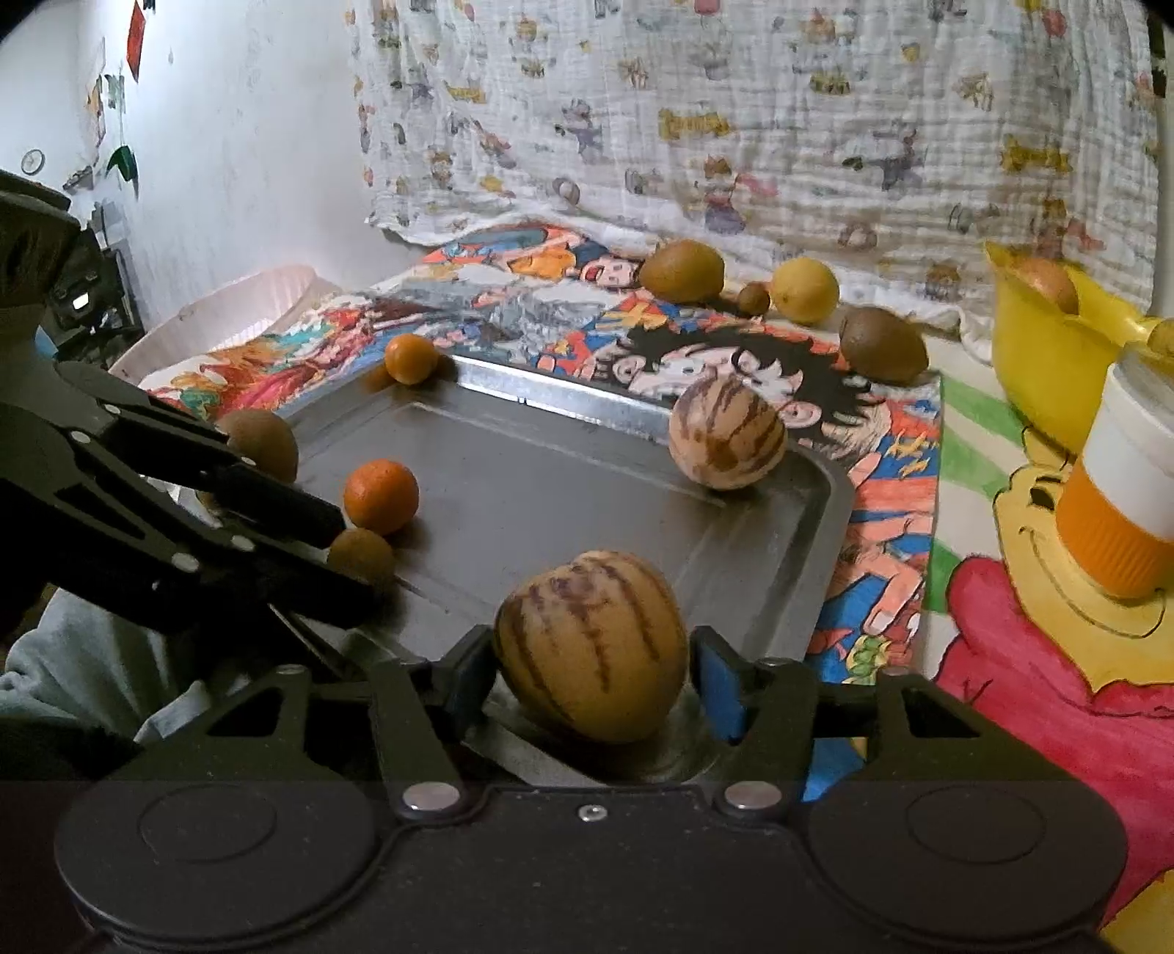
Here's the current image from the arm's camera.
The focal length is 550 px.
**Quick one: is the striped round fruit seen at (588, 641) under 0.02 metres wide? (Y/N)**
N

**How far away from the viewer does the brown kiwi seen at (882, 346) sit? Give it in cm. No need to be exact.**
approx. 32 centimetres

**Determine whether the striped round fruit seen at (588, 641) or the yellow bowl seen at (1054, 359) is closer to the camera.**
the striped round fruit

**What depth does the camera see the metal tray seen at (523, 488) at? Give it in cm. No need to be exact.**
approx. 26 centimetres

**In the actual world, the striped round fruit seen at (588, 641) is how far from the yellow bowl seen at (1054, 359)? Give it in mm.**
approx. 324 millimetres

